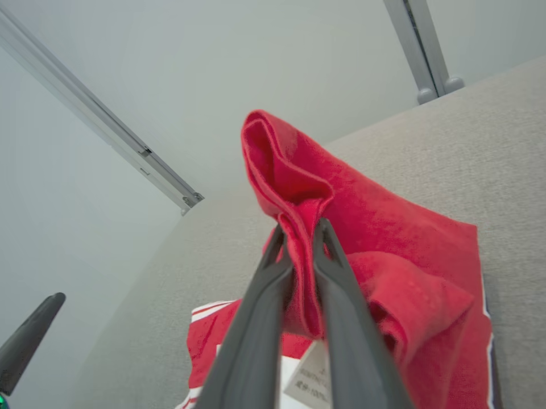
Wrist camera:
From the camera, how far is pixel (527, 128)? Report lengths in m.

0.237

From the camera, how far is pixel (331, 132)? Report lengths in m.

0.847

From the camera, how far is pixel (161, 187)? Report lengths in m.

1.132

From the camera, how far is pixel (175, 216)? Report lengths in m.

1.135

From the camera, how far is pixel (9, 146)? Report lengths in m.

0.796

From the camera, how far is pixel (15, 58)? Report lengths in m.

0.860

